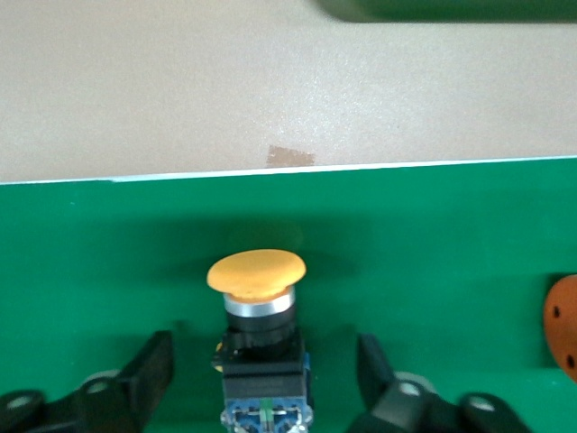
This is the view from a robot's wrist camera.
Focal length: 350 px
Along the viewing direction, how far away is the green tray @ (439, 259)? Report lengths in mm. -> The distance between the lens and the green tray @ (439, 259) is 152mm.
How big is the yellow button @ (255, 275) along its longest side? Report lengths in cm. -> A ruler laid along the yellow button @ (255, 275) would read about 4.0cm.
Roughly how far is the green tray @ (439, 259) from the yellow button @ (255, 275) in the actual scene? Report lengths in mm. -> The 3D distance between the green tray @ (439, 259) and the yellow button @ (255, 275) comes to 80mm.
